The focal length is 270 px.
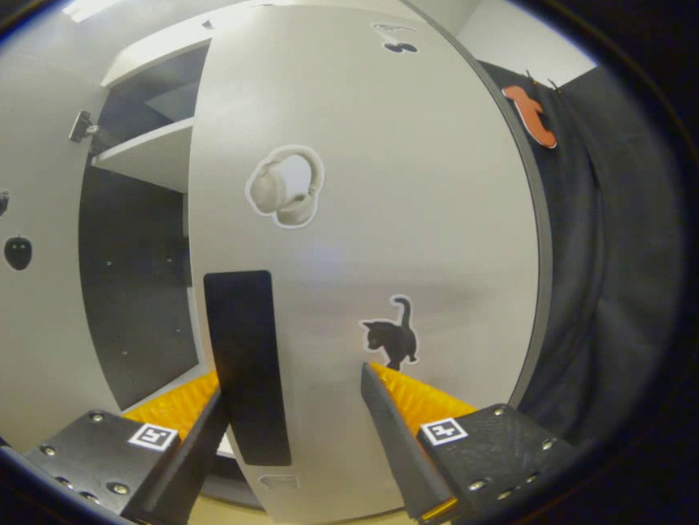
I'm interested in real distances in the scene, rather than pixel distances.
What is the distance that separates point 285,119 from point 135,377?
43.0cm

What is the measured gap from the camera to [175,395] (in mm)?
91

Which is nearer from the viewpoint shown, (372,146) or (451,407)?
(451,407)

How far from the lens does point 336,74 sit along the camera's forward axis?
146mm

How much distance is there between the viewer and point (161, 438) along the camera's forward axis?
50mm

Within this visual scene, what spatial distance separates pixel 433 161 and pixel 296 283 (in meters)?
0.12

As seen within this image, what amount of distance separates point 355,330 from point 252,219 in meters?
0.10

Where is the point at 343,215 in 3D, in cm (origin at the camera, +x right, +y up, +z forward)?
(-0.3, 3.0, 14.7)

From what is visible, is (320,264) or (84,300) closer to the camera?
(320,264)

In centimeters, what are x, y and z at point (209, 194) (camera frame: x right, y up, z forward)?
(-8.6, 5.0, 14.0)

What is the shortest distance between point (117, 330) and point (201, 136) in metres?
0.32

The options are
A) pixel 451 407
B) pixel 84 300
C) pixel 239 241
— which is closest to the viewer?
pixel 451 407

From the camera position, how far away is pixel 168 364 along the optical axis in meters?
0.34

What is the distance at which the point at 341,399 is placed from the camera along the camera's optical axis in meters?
0.15

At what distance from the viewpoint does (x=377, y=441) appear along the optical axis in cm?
14.9

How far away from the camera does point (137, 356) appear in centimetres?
27.4

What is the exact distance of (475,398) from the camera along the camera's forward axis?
6.08 inches

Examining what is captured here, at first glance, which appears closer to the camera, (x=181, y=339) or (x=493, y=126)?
(x=493, y=126)

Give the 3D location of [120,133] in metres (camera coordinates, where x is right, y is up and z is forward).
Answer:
(-0.325, 0.225, 0.224)

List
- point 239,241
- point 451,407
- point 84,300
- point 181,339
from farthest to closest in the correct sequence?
1. point 181,339
2. point 84,300
3. point 239,241
4. point 451,407

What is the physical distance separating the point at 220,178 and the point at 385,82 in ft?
0.47

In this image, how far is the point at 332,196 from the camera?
146 mm

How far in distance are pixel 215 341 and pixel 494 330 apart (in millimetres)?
174
